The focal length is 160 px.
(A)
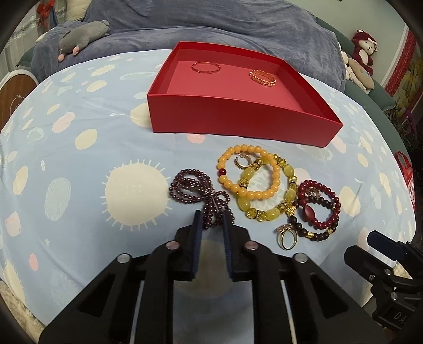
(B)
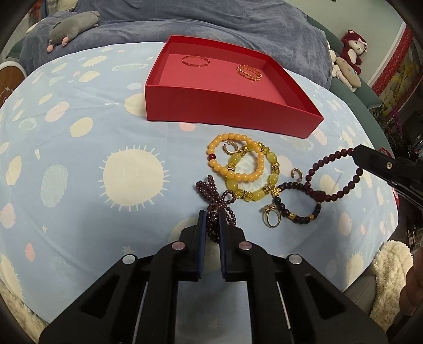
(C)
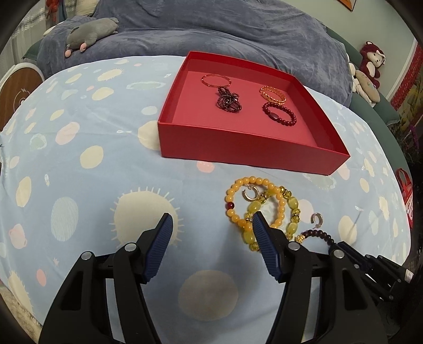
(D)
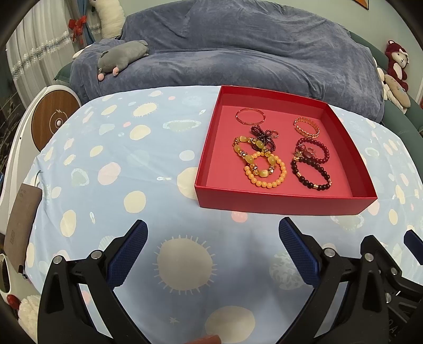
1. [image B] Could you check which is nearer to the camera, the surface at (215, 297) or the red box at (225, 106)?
surface at (215, 297)
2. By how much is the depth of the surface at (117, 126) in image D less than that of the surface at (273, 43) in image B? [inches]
19.7
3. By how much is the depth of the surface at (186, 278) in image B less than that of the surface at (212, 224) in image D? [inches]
4.6
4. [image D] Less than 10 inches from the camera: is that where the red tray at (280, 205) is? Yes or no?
Yes.
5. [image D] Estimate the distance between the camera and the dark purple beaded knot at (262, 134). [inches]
10.2
